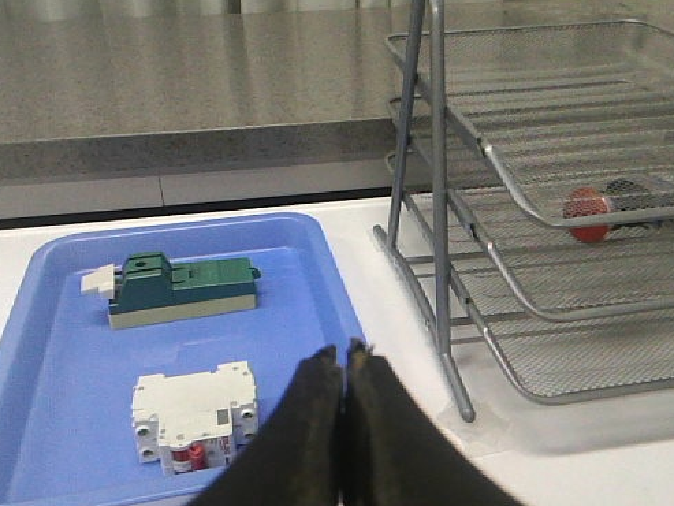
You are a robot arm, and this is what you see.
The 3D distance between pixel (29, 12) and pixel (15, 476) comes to 102 cm.
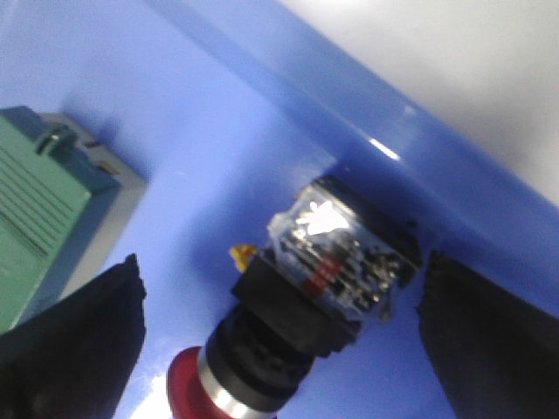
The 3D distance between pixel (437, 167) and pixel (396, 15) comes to 5 cm.
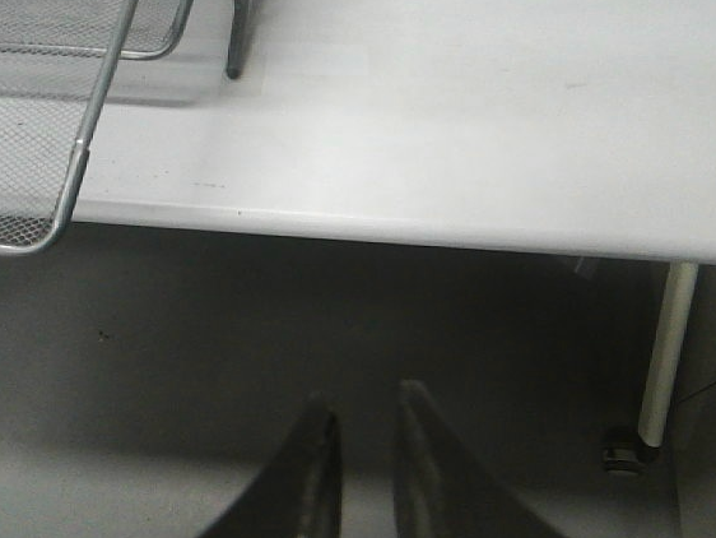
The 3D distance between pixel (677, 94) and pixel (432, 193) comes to 19 cm.
